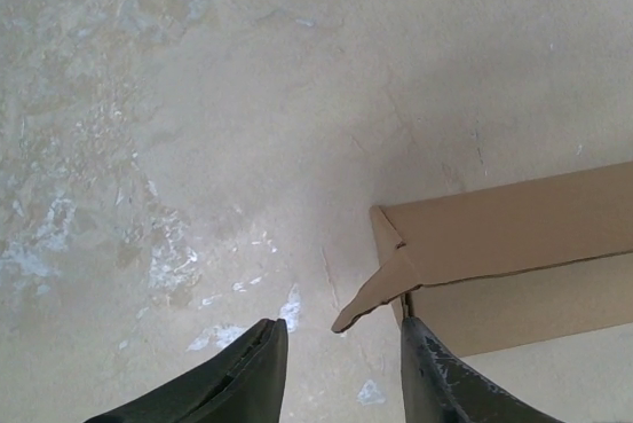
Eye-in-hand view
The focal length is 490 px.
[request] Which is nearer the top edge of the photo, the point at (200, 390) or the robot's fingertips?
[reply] the robot's fingertips
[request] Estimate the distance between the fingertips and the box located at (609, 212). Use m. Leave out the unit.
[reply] 0.124
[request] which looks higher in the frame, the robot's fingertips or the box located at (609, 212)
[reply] the box located at (609, 212)
